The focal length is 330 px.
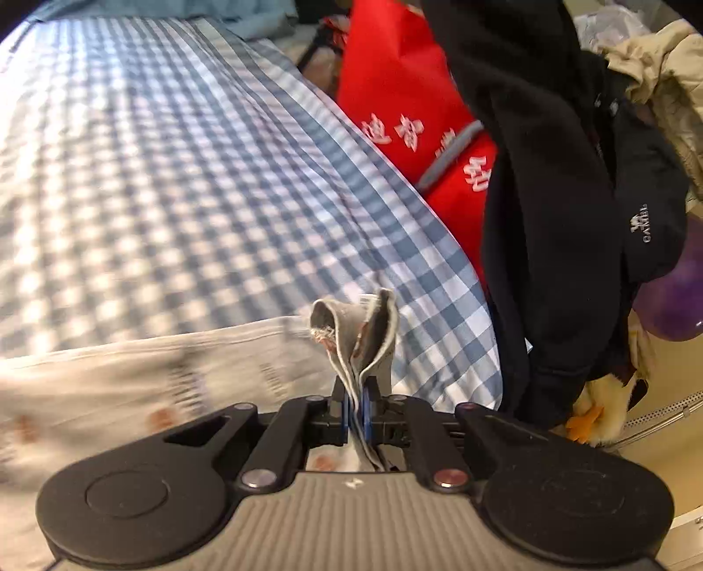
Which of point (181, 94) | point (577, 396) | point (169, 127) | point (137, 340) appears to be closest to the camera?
point (137, 340)

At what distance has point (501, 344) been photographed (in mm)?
399

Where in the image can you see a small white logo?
(635,223)

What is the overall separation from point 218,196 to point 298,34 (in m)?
0.664

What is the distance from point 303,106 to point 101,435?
0.521 metres

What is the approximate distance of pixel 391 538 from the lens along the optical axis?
4.6 centimetres

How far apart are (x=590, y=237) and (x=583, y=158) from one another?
8.8cm

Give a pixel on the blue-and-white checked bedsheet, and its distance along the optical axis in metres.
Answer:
(175, 175), 0.270 metres

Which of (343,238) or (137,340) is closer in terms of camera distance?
(137,340)

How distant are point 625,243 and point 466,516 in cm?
44.6

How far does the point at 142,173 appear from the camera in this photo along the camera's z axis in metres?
0.247

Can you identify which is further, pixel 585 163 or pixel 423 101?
pixel 423 101

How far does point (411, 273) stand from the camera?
40.4cm

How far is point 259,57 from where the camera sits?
504 millimetres

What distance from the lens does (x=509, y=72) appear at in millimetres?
240

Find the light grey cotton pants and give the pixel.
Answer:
(352, 325)

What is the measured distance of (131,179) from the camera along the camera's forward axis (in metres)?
0.237

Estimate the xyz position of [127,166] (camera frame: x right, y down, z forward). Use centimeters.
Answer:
(-22.4, -13.4, 23.9)

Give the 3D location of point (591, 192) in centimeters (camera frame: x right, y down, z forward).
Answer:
(25.6, -12.1, 27.1)

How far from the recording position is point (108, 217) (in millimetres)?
208
